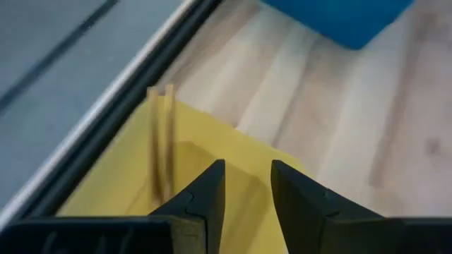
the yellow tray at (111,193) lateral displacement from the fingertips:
Left: 0.11 metres.
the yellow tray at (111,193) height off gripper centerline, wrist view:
Down: 0.07 metres.
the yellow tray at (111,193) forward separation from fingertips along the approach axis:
0.07 metres.
